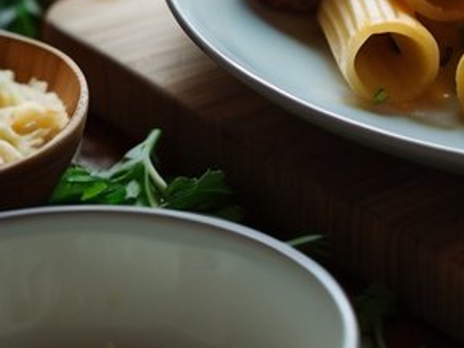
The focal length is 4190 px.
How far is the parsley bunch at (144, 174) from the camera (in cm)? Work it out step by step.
Opposite edges: (52, 196), (239, 212)
Physical size: about 5.4 cm
Apparent size = sqrt((239 - 52)^2 + (212 - 196)^2) = 188 px
Depth = focal length * physical size / apparent size = 4190 * 5.4 / 188 = 120.4 cm
